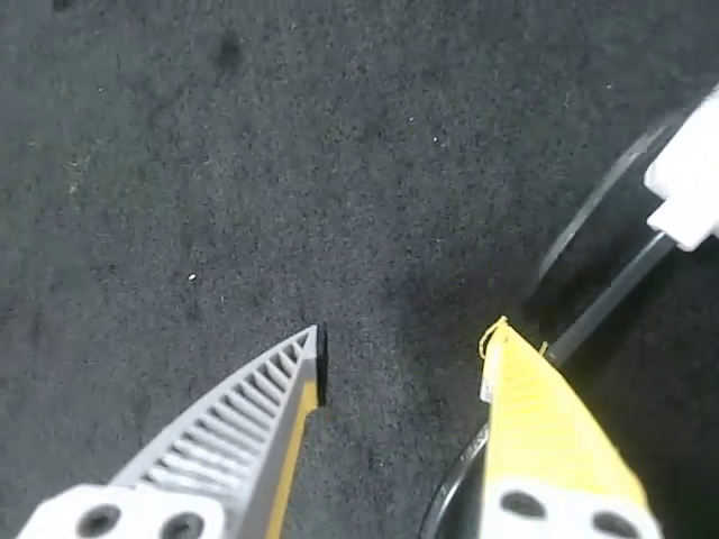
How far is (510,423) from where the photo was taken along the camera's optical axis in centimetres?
9.3

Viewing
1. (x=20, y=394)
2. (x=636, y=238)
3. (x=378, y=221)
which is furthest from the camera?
(x=20, y=394)

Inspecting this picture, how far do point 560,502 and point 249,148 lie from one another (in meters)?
0.131

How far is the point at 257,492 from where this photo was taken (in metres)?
0.081

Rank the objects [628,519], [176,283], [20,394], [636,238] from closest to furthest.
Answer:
[628,519], [636,238], [176,283], [20,394]

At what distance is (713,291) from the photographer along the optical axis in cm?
12.7

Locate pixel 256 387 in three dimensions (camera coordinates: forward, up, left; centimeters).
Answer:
(10.6, -2.6, 1.9)

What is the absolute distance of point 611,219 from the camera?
13.3 centimetres

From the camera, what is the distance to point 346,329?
0.155 meters

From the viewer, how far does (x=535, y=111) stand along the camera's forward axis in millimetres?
138

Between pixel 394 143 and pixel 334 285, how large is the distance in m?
0.046

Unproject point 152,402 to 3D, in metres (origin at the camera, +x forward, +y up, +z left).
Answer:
(0.176, -0.048, 0.067)

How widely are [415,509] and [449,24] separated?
13.9 cm

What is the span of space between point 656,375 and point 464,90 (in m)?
0.091

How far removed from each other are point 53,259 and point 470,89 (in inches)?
6.16

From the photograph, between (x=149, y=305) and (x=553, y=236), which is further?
(x=149, y=305)

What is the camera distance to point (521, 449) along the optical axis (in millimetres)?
86

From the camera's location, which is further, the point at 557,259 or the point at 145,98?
the point at 145,98

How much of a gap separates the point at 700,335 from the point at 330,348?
0.322 feet

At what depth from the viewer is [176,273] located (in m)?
0.173

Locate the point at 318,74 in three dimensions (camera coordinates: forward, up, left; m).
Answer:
(0.156, 0.058, 0.009)

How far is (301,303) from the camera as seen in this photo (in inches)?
6.28
